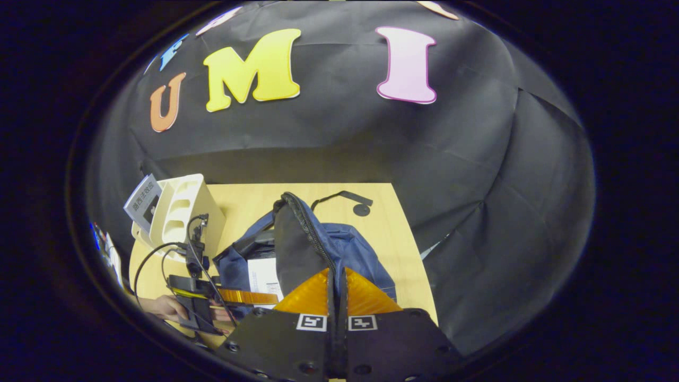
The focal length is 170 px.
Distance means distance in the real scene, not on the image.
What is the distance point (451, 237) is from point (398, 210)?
0.45 metres

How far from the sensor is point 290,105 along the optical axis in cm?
41.7

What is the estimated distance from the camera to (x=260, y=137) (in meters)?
0.49

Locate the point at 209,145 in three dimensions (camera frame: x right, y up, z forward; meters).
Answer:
(-0.479, 0.268, 0.503)

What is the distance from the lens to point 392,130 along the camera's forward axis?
1.511 feet

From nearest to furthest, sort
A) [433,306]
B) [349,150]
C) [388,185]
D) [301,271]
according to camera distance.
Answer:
[301,271] < [433,306] < [349,150] < [388,185]

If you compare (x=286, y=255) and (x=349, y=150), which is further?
(x=349, y=150)

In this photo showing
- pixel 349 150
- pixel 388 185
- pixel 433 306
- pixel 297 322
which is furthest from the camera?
pixel 388 185

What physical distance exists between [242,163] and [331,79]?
44.9cm

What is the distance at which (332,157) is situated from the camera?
55.9 centimetres

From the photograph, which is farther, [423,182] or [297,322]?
[423,182]

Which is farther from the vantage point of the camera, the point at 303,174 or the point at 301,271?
the point at 303,174

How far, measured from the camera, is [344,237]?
0.42m

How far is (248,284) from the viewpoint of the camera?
0.35 m

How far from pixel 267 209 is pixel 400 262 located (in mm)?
465

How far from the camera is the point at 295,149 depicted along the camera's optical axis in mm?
526

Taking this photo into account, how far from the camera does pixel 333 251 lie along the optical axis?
14.5 cm

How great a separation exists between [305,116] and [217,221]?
1.502 feet

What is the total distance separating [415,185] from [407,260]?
1.103 ft

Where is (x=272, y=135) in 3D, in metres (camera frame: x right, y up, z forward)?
(-0.196, 0.259, 0.486)

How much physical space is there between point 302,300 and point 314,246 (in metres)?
0.07

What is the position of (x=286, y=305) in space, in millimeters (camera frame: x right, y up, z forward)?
(-28, -63, 81)

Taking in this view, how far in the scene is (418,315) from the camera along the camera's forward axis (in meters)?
0.06
